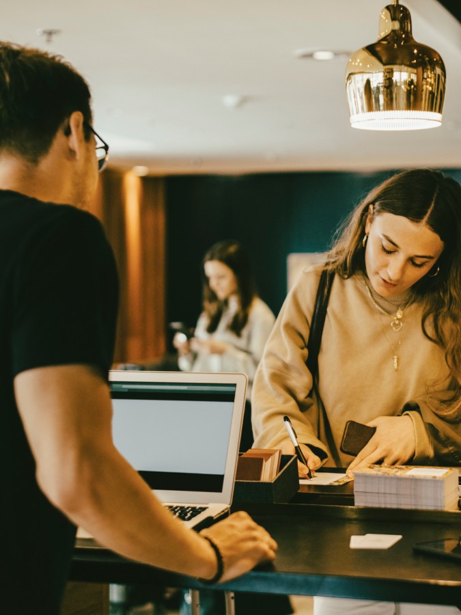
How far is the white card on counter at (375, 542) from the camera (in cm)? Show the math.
Edges: (349, 540), (400, 540)
Real span across the view ≈ 9.0 cm
Span in the image = 400 - 349 = 51 px
Focal length ≈ 850 px
Distance = focal length × real span / span in the image = 850 × 9.0 / 51 = 150.0 cm
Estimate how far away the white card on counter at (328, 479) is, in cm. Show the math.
Edges: (299, 479), (352, 479)
Real span across the view ≈ 12.1 cm
Span in the image = 352 - 299 = 53 px
Distance = focal length × real span / span in the image = 850 × 12.1 / 53 = 194.1 cm
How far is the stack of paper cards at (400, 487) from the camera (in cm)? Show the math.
Edges: (353, 485), (459, 489)
Real span across the view ≈ 20.8 cm
Span in the image = √((459 - 353)² + (489 - 485)²) = 106 px
Distance = focal length × real span / span in the image = 850 × 20.8 / 106 = 166.8 cm
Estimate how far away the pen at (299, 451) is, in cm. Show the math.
Edges: (284, 416), (310, 478)
Real span across the view ≈ 15.9 cm
Span in the image = √((310 - 284)² + (478 - 416)²) = 67 px
Distance = focal length × real span / span in the image = 850 × 15.9 / 67 = 201.7 cm
